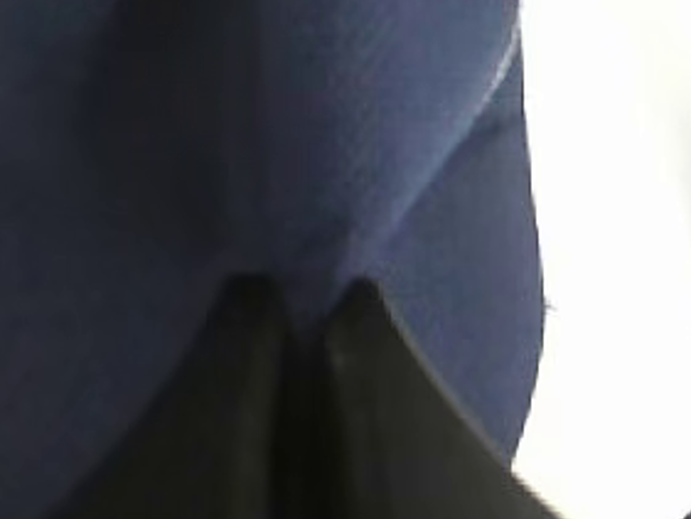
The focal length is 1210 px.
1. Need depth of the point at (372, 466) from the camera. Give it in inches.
3.4in.
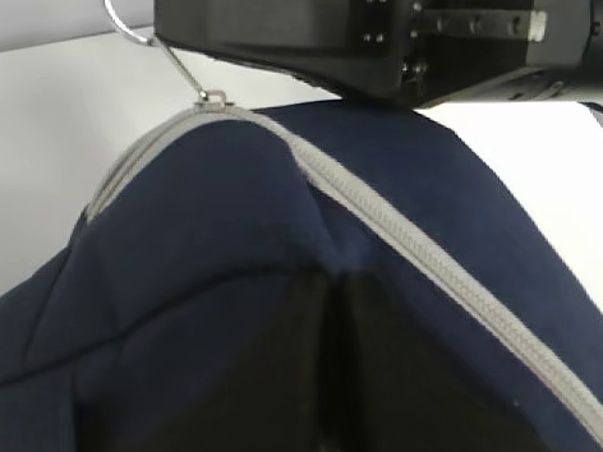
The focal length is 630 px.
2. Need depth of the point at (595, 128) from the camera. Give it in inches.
28.1in.
